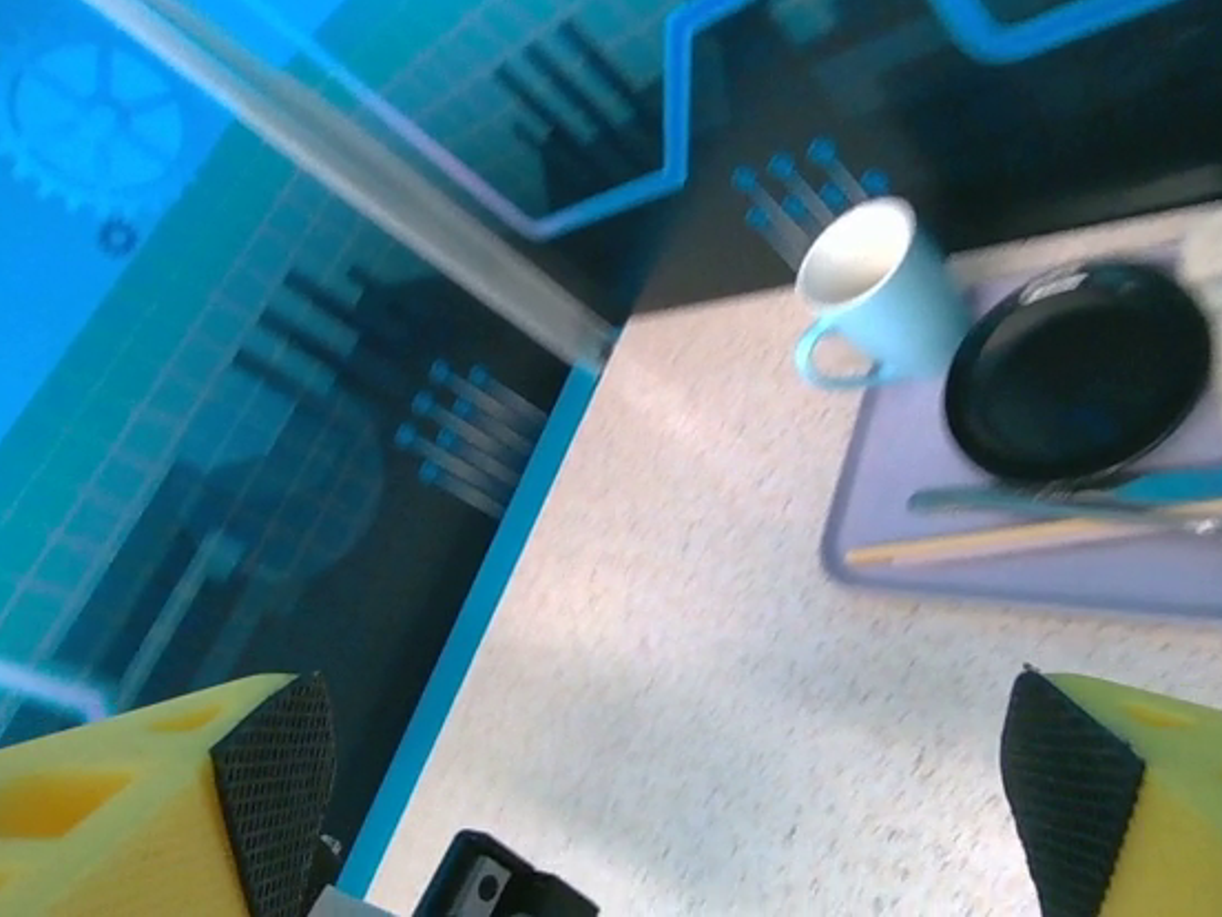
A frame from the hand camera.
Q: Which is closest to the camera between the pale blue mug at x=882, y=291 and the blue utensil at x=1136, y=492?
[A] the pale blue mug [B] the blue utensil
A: B
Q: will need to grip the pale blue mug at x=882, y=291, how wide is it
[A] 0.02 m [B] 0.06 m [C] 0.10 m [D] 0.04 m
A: C
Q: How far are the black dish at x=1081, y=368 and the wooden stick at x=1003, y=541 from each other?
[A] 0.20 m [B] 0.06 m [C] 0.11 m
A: C
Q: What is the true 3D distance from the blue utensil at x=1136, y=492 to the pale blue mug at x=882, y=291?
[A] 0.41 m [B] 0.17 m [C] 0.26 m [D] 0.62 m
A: B
